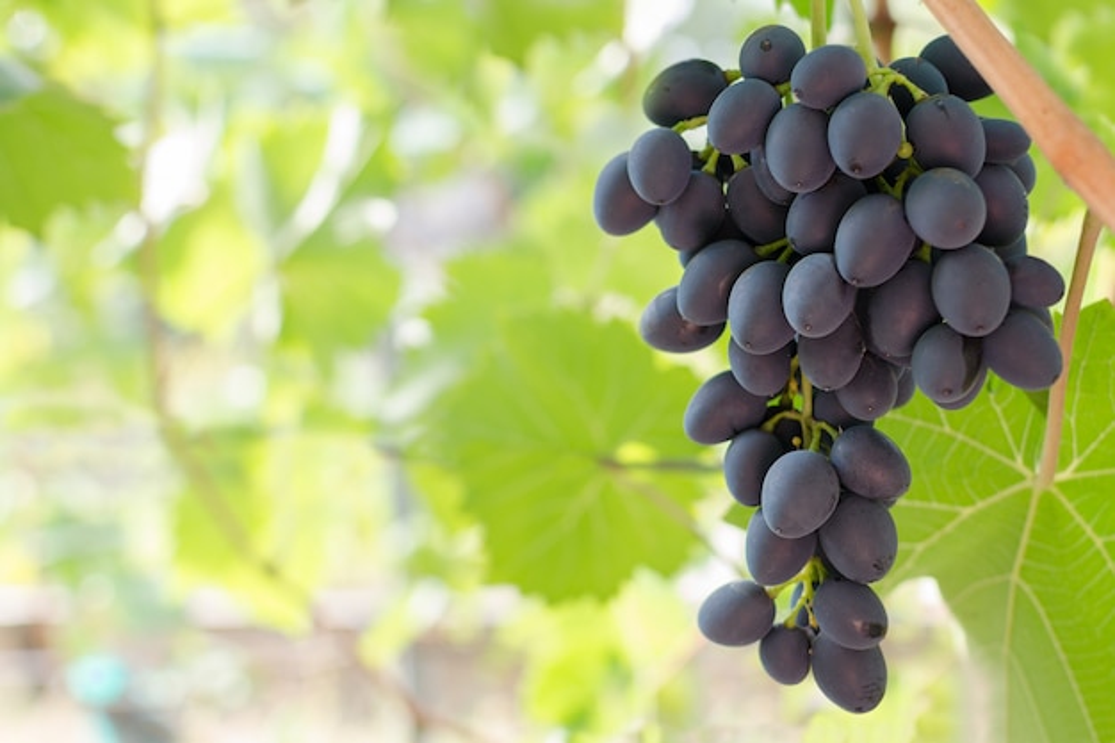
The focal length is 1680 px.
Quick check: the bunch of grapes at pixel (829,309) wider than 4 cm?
Yep.
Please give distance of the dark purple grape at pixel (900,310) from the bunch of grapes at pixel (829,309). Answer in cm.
2.2 cm.
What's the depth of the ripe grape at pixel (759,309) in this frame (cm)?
45.6 cm.
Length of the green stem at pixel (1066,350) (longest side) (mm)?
82 mm.
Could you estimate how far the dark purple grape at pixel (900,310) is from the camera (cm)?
45.1 cm.
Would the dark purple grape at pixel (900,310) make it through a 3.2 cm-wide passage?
Yep.
